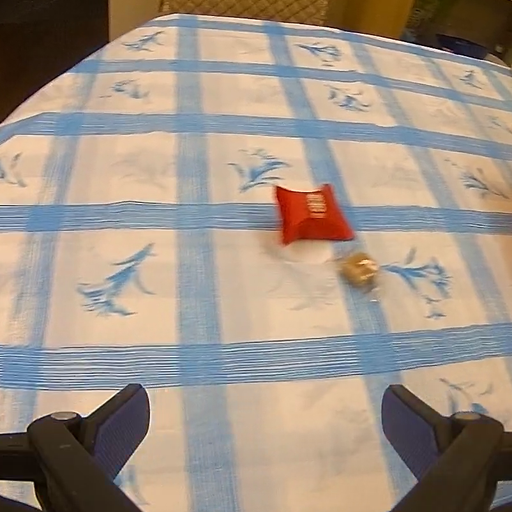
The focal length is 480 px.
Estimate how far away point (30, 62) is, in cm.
179.5
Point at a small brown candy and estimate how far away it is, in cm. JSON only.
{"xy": [360, 271], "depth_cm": 33.0}
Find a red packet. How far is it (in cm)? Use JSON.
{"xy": [311, 214], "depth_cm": 33.5}
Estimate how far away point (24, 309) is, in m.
0.282
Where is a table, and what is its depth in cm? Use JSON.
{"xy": [214, 178], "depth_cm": 38.1}
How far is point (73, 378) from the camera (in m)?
0.261
